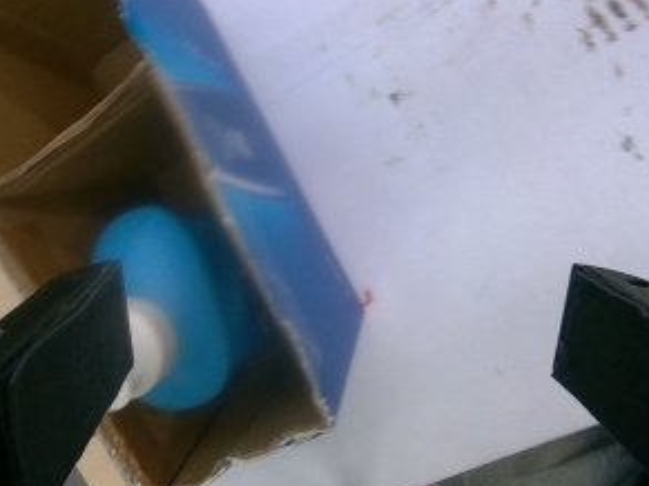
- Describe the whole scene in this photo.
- An open cardboard box with a blue outside stands on a white, marked surface, and a blue bottle with a white cap sits inside it. Two dark gripper fingers reach in from the left and right edges. The picture is somewhat blurry.
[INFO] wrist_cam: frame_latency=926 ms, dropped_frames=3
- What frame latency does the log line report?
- The log line reports a frame latency of 926 ms.
- how far is it pixel column 248, row 237 to the blue bottle at column 177, row 308
A rough figure will do.
- 4 centimetres
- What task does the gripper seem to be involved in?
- It seems to be picking a bottle out of a box or placing one into it.
- At what distance from the camera does the blue bottle at column 177, row 308 appear? A rough figure will do.
- 17 centimetres
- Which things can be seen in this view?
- A blue bottle with a white cap, an open cardboard box, a white surface with dark marks, and two dark gripper fingers are in view.
- Is pixel column 101, row 56 nearer to the camera than pixel column 248, row 237, or the other way round?
- pixel column 248, row 237
